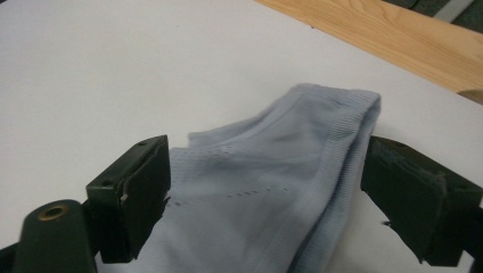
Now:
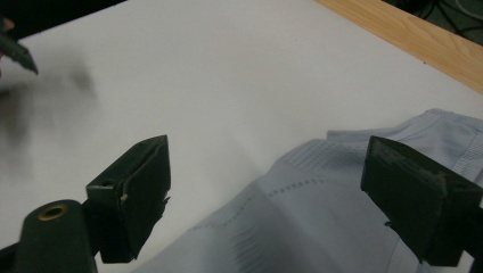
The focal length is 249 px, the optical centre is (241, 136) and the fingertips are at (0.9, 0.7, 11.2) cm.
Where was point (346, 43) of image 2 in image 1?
[232, 19]
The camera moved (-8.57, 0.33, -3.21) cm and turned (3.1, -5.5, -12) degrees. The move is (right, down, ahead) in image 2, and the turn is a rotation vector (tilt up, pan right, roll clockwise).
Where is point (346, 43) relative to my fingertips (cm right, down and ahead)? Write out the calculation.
Match in image 1: (232, 19)
Lens distortion: small
Without the rotation = (232, 19) rotated by (-3.1, 5.5, 12) degrees = (278, 37)
Disparity in x = 278 - 346 = -68 px
Pixels from centre = 278 - 241 = 37 px
Depth = (focal length * move right - pixels from centre * move ahead) / disparity = (249 * (-8.57) - 37 * (-3.21)) / (-68) = (-2133.93 - (-118.77)) / (-68) = -2015.16 / (-68) = 29.6 cm
Right of the camera ≈ 12.7 cm
Down from the camera ≈ -11.1 cm
Offset = (right, down, depth) - fingertips = (12.7, -11.1, 29.6) - (0.9, 0.7, 11.2) = (11.8, -11.8, 18.4) cm
Between the fingers? no
